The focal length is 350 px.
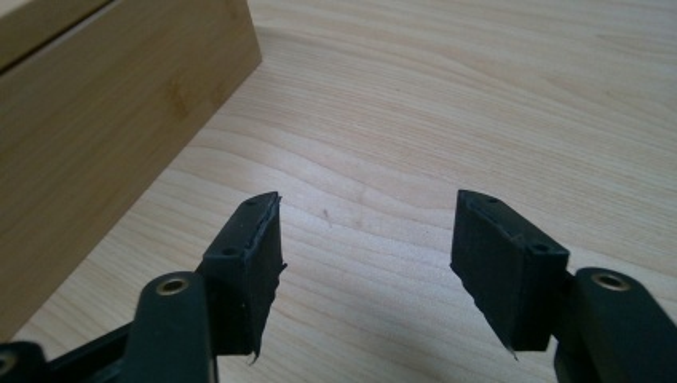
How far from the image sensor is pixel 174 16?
0.513 ft

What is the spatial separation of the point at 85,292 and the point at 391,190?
5.53 inches

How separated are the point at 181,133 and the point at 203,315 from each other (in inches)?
5.87

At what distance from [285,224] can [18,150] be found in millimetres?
99

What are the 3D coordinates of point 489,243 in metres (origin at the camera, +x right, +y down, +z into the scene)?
(0.035, 0.012, 0.080)

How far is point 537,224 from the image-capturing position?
0.496ft

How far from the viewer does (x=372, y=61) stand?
8.65 inches

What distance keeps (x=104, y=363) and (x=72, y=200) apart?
0.11 metres

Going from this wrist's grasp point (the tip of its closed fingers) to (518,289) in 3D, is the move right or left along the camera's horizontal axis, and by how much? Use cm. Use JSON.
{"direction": "right", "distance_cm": 2.8}

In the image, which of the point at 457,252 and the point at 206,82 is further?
the point at 206,82

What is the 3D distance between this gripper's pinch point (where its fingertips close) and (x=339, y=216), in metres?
0.05

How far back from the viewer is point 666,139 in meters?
0.17

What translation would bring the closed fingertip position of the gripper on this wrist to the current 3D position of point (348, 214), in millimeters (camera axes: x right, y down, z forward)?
(-4, 4, 47)

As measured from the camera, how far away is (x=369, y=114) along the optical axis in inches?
7.63

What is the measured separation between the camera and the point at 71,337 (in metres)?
0.14

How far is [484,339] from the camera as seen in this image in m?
0.12

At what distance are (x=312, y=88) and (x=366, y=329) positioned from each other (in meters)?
0.14

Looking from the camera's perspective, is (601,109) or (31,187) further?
(601,109)

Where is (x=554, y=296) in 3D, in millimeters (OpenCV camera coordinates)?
(43, 21, 69)

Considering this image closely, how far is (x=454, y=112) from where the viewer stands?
0.626 ft

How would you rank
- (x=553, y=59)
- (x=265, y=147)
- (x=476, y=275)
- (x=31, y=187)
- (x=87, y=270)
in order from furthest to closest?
(x=553, y=59) → (x=265, y=147) → (x=87, y=270) → (x=31, y=187) → (x=476, y=275)

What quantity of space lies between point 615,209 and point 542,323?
4.54 inches

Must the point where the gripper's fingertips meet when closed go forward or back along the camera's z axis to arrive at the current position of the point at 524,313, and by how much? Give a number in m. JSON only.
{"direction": "back", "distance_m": 0.042}

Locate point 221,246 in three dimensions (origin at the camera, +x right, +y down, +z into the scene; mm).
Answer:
(-24, 11, 70)

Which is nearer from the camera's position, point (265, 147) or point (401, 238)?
point (401, 238)

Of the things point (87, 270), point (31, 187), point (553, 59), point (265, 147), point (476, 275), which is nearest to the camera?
point (476, 275)

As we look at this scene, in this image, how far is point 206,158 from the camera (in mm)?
183
